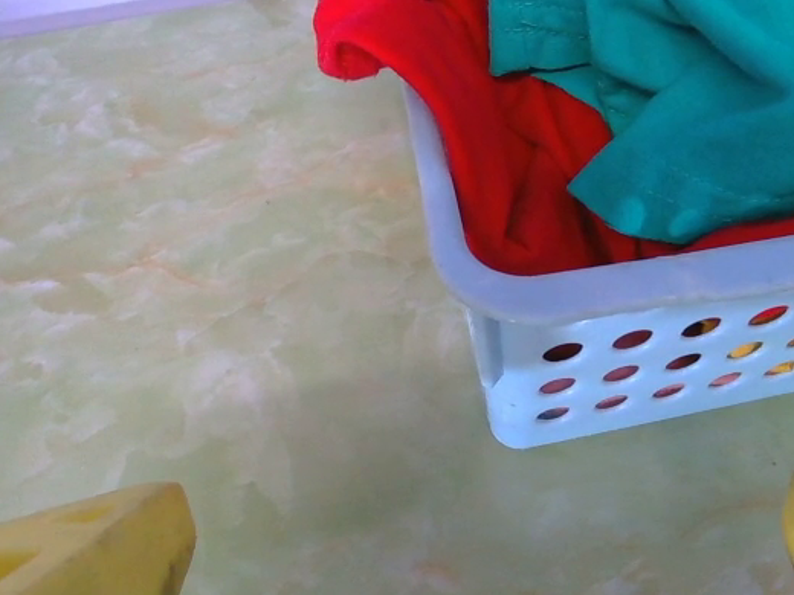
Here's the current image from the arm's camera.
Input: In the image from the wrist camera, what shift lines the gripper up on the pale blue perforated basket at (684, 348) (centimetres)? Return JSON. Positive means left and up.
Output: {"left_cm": -4.4, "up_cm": 0.3}
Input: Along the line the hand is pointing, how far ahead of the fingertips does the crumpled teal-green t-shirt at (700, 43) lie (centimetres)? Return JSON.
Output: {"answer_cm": 6.9}
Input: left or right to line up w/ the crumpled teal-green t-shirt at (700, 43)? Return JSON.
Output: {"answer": "right"}
